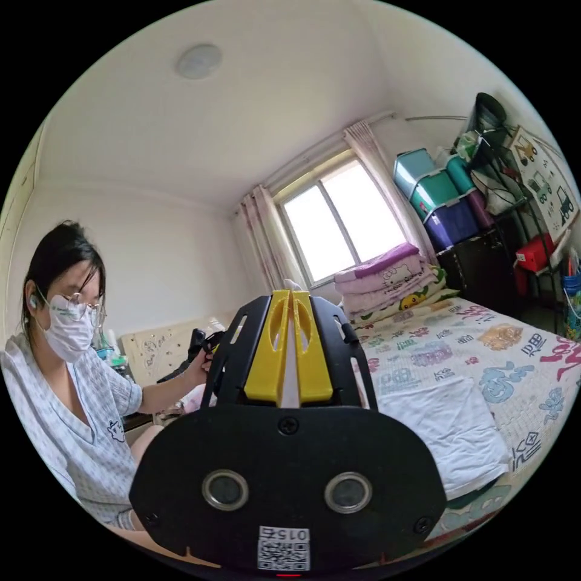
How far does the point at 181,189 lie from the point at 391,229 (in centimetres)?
480.2

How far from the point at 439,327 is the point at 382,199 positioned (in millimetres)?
2811

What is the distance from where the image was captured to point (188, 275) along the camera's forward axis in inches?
128.10

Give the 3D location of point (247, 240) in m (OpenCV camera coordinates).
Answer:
(-1.138, -1.501, 4.132)

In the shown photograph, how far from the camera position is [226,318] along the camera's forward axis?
3673mm

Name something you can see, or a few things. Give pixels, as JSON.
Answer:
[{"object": "white short sleeve", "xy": [445, 426]}, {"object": "patterned bed", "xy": [484, 345]}]

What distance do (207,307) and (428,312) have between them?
13.676ft

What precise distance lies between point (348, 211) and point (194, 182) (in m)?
3.588

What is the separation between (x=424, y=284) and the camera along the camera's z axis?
7.282 feet

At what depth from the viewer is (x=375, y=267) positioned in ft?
8.248

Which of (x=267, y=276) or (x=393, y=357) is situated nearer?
(x=393, y=357)

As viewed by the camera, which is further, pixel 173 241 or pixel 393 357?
pixel 173 241

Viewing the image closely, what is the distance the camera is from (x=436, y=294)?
2.163 meters

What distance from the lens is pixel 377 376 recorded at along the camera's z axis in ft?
5.176

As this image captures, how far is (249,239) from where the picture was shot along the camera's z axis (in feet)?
13.371

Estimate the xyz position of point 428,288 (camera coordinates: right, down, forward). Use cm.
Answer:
(223.5, -15.8, 220.4)

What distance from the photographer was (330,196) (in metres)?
3.505

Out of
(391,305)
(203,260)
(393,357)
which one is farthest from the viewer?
(203,260)
